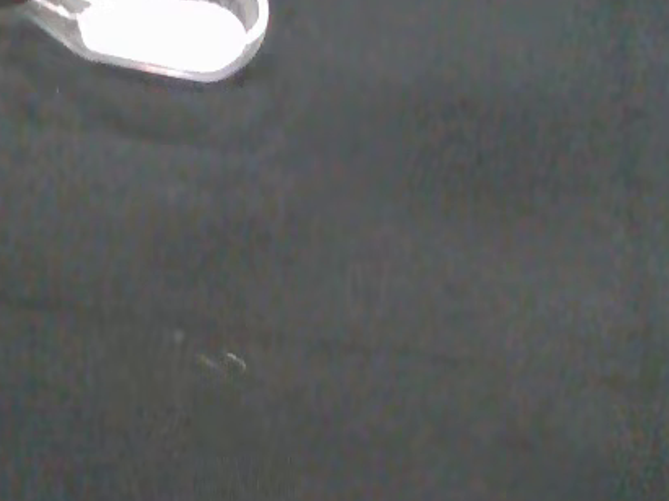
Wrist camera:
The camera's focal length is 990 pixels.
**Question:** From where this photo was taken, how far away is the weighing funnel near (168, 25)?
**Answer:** Maybe 12 inches.

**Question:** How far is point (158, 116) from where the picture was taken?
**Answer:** The depth is 11 inches.

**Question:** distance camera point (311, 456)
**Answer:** The camera is 9 inches from point (311, 456).

